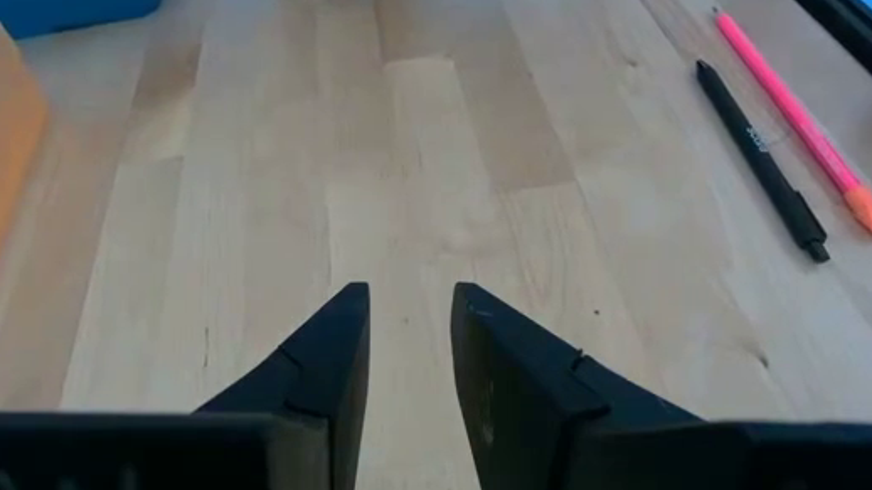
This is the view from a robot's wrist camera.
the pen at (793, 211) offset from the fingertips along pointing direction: 15.8 centimeters.
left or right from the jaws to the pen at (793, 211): Right.
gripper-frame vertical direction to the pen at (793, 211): Down.
